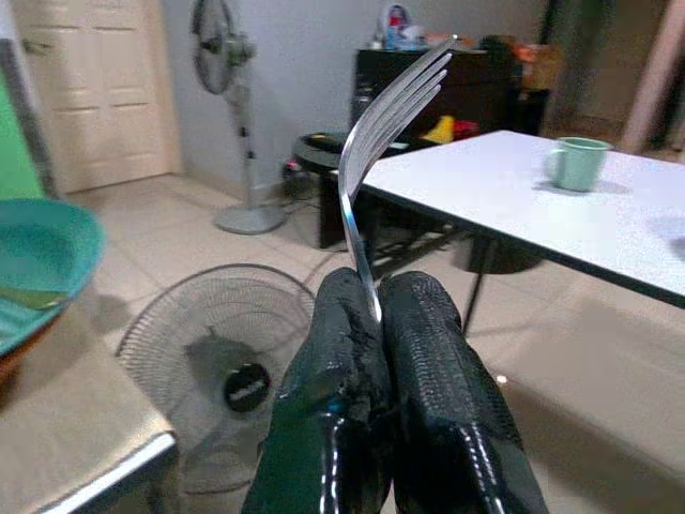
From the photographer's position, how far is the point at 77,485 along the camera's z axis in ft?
0.77

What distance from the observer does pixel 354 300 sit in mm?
80

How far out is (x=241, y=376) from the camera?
76.3cm

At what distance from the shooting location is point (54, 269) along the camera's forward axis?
308mm

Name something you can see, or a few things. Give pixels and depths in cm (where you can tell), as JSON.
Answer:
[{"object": "floor fan", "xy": [230, 375], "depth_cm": 76.1}, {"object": "standing fan", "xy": [219, 64]}]

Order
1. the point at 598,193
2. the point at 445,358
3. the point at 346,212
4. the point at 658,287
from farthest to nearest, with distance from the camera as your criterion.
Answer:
1. the point at 598,193
2. the point at 658,287
3. the point at 346,212
4. the point at 445,358

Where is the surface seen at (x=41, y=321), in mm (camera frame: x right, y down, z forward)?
(-175, 39, 256)

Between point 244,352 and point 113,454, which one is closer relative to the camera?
point 113,454

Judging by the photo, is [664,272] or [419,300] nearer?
[419,300]

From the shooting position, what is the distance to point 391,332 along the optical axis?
0.07 m

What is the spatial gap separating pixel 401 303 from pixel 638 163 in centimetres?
99.9

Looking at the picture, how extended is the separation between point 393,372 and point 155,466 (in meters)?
0.25

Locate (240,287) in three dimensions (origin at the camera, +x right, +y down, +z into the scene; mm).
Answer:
(-183, 60, 793)

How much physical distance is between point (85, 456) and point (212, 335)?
0.54m

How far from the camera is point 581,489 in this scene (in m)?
0.89

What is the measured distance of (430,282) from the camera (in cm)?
8.8

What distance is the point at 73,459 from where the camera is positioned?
0.807 ft

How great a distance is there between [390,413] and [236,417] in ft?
2.55
